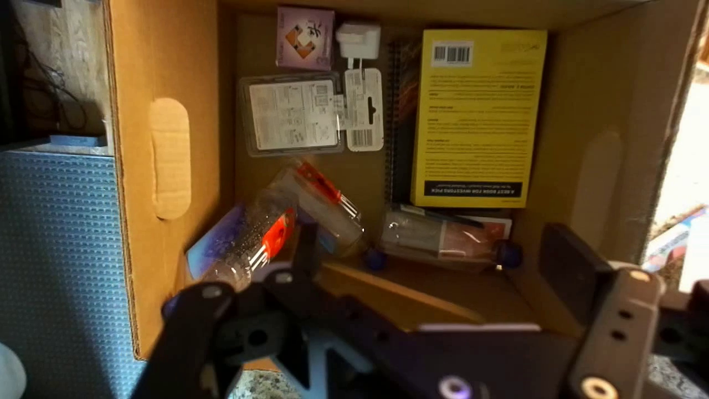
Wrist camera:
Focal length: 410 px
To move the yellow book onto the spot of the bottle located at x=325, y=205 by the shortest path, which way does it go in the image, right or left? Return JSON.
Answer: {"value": "left"}
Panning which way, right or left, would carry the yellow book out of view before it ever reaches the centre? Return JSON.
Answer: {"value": "left"}
